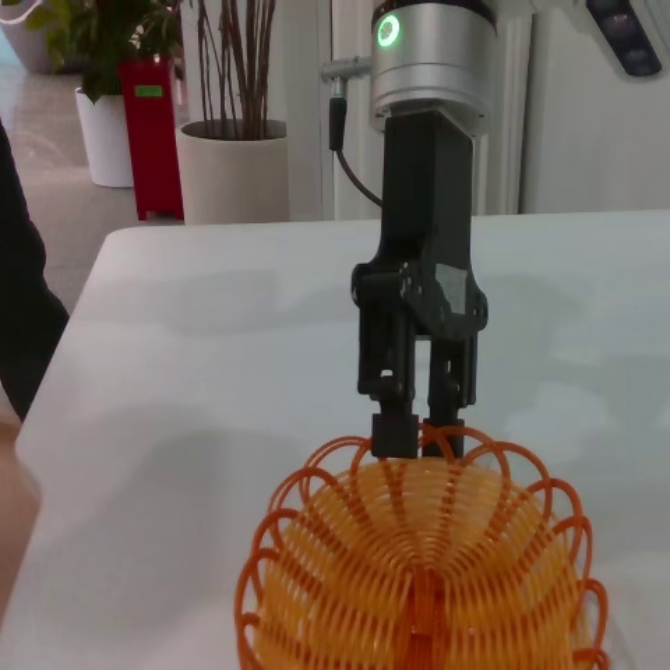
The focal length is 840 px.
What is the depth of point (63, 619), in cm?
33.4
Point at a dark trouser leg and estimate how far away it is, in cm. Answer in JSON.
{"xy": [20, 317], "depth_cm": 134.5}
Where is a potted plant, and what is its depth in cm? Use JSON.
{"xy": [233, 152], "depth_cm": 231.3}
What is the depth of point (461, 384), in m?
0.396
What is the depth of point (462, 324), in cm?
38.5
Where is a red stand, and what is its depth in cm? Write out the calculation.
Location: (147, 80)
Endpoints: (145, 60), (156, 210)
Size in the image = √((156 - 145)² + (210 - 60)²) = 150 px
Actual size ≈ 53.8 cm
Distance = focal length × actual size / size in the image = 840 × 53.8 / 150 = 301.3 cm
